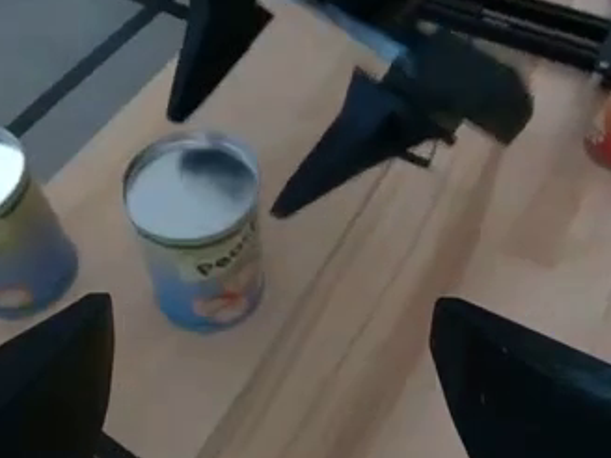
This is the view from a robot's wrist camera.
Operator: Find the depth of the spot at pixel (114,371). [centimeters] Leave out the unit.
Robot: 33.1
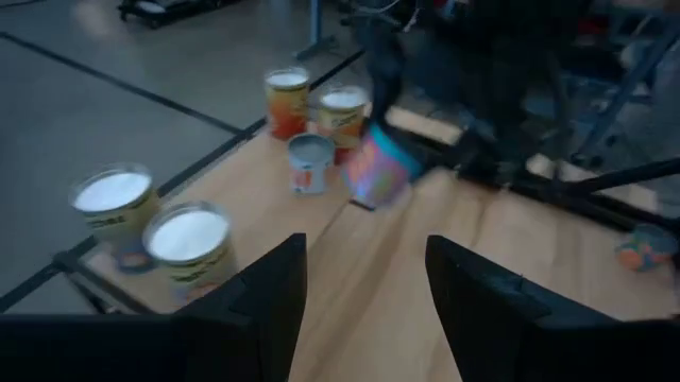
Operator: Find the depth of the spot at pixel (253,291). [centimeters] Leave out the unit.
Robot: 6.8
